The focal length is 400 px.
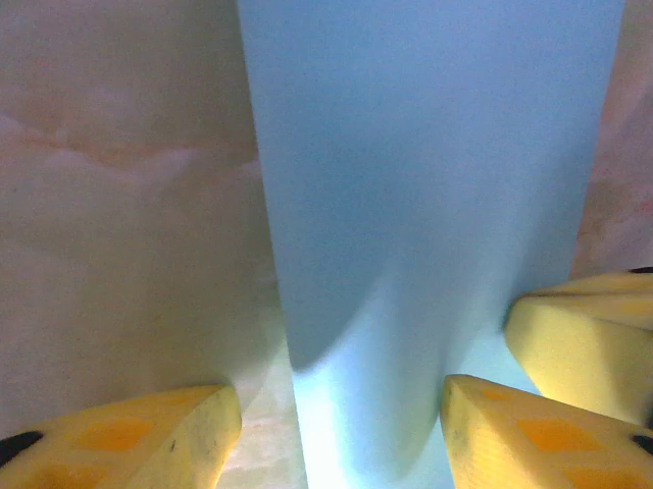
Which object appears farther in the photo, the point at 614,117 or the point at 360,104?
the point at 614,117

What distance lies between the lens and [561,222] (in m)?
0.108

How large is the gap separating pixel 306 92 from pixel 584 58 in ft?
0.221

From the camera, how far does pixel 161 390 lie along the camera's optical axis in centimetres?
8.3

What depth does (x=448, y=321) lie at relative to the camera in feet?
0.327

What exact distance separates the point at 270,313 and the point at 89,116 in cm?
4.9

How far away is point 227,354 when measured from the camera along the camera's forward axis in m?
0.086

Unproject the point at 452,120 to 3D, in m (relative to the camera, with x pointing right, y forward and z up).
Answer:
(0.026, 0.081, 0.025)

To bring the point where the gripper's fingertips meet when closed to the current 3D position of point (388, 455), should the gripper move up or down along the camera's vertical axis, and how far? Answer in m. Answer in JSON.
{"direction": "down", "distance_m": 0.027}

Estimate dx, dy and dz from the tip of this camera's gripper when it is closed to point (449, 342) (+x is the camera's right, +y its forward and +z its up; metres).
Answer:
(0.030, 0.007, 0.004)

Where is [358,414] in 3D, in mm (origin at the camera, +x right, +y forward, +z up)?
(8, 98, -42)

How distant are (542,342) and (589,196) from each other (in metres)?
0.044

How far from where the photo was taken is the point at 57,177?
62 millimetres

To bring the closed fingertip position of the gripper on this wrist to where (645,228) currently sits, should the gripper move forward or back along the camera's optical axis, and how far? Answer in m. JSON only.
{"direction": "forward", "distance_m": 0.030}

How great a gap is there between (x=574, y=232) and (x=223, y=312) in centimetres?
9.8

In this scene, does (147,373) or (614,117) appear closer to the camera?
(147,373)

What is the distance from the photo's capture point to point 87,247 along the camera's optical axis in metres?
0.068

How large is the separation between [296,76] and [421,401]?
0.083m

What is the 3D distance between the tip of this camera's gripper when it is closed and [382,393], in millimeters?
14

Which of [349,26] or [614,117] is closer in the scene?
[349,26]

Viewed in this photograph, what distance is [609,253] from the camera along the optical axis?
0.405ft

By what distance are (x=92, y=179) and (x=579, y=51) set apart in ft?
0.337

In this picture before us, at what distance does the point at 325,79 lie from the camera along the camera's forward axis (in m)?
0.069

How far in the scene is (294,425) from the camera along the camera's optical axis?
0.101m

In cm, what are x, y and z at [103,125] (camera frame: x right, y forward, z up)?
(-3.5, 6.2, 1.8)
